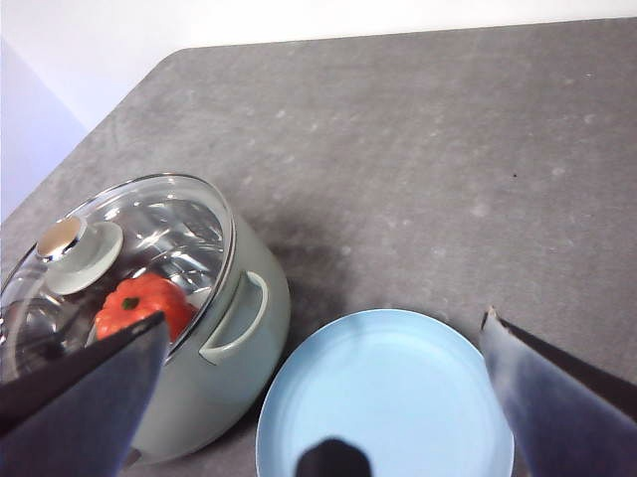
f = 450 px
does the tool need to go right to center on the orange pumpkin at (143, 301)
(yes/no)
no

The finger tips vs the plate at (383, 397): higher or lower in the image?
In the image, the finger tips appear higher than the plate at (383, 397).

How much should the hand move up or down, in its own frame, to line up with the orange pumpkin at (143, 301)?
Move 0.126 m down.

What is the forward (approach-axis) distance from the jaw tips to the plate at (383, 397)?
That'd be 0.189 m.

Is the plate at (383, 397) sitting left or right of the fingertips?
Should be right.

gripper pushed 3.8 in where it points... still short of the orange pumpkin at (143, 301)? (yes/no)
yes

